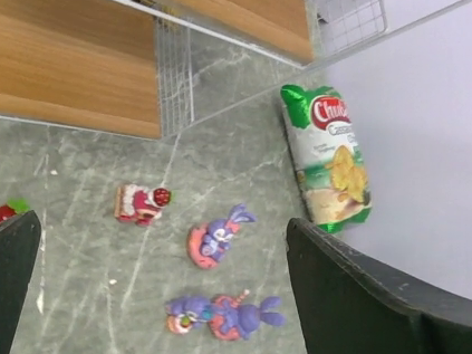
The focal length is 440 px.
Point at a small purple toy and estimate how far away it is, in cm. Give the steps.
Pixel: (208, 240)
Edges: (192, 259), (245, 206)
Apparent size = √((245 − 192)² + (259 − 206)²) = 75 px
Actual size ≈ 9.8 cm
Depth = focal length × actual size ÷ apparent size = 440 × 9.8 ÷ 75 = 57.5 cm
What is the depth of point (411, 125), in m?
0.812
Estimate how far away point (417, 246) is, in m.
0.780
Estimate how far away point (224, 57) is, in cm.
72.2
